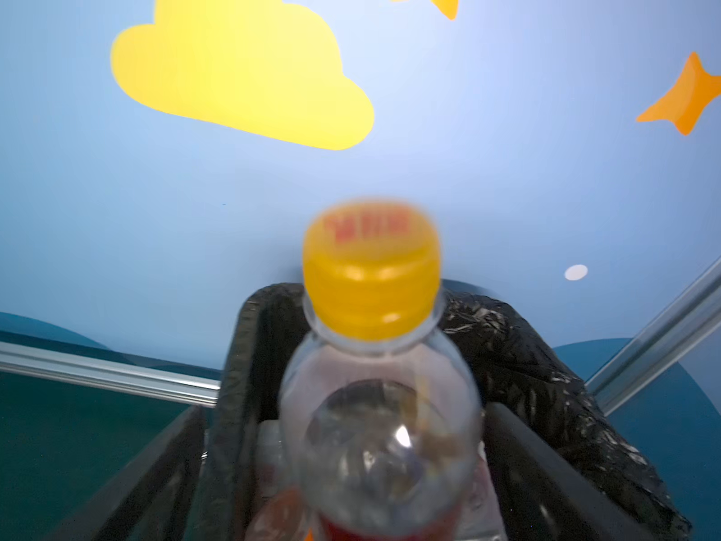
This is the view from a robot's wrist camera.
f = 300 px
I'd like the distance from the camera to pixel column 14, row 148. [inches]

12.0 in

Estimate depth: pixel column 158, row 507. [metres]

0.078 m

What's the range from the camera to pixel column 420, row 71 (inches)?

10.3 in

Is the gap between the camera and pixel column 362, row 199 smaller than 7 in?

no

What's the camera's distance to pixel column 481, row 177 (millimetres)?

320 mm

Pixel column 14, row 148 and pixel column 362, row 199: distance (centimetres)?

39.9 cm

